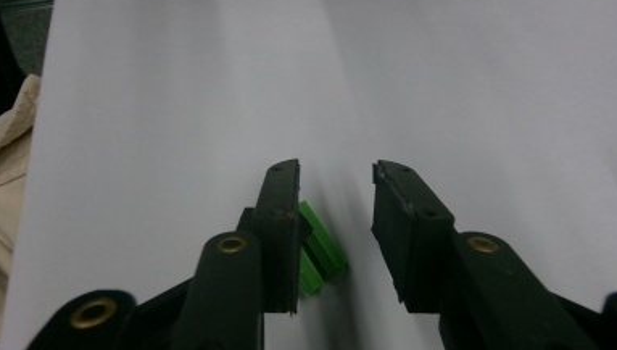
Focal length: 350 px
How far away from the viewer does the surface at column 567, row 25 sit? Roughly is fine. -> 15 centimetres
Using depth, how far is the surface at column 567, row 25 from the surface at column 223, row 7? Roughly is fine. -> 15 centimetres
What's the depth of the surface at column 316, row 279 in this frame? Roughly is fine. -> 11 centimetres
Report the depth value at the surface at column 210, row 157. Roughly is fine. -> 13 centimetres
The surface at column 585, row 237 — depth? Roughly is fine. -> 11 centimetres
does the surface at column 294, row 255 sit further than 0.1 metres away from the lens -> No
